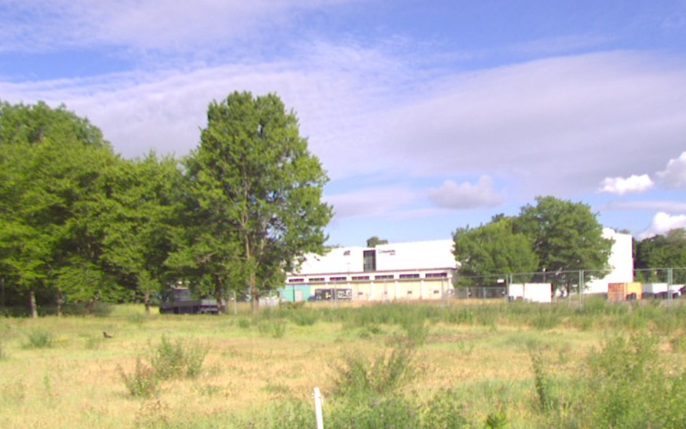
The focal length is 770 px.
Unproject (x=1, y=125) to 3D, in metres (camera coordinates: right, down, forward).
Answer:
(-27.92, -6.91, 65.10)

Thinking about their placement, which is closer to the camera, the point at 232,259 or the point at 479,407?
the point at 479,407

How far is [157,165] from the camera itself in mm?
48250

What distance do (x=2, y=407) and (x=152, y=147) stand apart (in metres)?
39.9

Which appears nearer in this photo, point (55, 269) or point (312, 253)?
point (312, 253)

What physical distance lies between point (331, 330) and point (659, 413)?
19.6 meters

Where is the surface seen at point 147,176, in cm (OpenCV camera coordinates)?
(-1191, -217, 4800)

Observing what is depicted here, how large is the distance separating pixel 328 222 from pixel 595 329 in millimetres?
20291

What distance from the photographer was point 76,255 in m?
49.8

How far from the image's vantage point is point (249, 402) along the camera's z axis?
9.93 m

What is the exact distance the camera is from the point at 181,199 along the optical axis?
42.8 m

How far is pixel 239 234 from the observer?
144ft

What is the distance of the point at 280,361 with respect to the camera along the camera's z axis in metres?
15.5

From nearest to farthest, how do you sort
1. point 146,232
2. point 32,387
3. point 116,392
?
point 116,392 → point 32,387 → point 146,232

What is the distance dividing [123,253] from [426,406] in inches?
1751

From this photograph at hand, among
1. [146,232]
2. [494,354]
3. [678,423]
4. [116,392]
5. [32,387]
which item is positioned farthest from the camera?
[146,232]

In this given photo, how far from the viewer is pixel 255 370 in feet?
43.9

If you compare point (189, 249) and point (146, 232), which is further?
point (146, 232)

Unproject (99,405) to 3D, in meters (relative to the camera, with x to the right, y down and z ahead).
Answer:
(-3.25, 2.49, 10.23)

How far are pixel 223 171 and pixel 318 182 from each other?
5030 mm

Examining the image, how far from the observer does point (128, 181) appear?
47.7m

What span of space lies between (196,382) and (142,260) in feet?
111

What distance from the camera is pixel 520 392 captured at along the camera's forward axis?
9.44m
